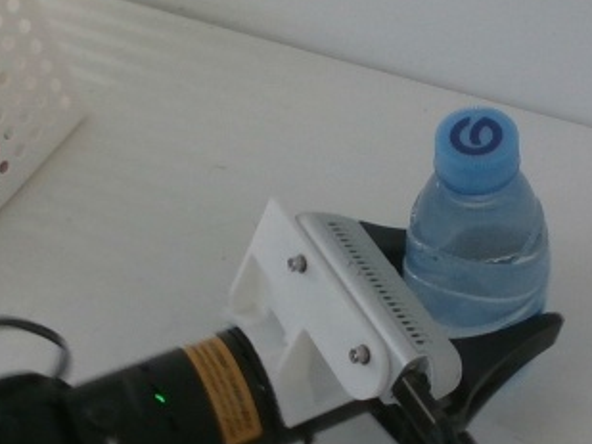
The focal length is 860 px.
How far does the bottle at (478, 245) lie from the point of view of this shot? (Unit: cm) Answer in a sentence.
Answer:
The camera is 34.3 cm from the bottle at (478, 245).
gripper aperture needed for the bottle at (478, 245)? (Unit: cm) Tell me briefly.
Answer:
Somewhere near 5.5 cm.
